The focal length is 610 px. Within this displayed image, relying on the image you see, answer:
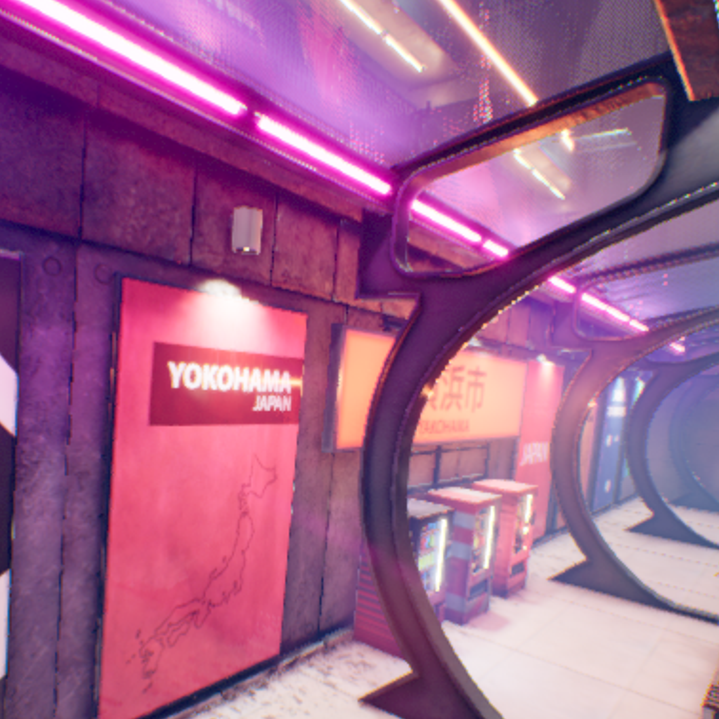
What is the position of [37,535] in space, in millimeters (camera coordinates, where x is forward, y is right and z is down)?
(4787, -2760, 1506)

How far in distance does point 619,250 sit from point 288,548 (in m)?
41.9

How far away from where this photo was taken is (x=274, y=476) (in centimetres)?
711

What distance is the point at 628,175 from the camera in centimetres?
3190

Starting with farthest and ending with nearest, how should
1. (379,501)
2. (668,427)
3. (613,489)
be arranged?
(668,427) > (613,489) > (379,501)

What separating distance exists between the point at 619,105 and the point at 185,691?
23.7ft

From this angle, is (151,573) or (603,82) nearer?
(151,573)

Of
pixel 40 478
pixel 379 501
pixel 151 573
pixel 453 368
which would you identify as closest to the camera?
pixel 40 478

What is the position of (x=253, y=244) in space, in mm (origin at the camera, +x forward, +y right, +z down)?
(6243, -1096, -1129)

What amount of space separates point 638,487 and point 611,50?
12.4 m

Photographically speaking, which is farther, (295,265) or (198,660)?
(295,265)

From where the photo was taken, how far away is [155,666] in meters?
5.69

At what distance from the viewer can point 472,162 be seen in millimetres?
6962

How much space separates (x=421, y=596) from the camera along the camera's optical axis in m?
6.77

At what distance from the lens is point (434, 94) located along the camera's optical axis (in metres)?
21.9

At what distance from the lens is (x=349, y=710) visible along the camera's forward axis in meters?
6.70

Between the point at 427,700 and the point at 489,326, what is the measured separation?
296 inches

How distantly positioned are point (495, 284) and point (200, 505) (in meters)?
3.82

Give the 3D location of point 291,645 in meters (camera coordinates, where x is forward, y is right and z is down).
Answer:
(7.77, -0.92, 3.88)

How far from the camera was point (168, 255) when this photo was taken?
5.85 meters

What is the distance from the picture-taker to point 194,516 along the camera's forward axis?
608 cm

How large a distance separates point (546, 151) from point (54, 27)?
26.8 meters

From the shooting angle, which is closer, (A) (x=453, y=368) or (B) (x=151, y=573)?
(B) (x=151, y=573)
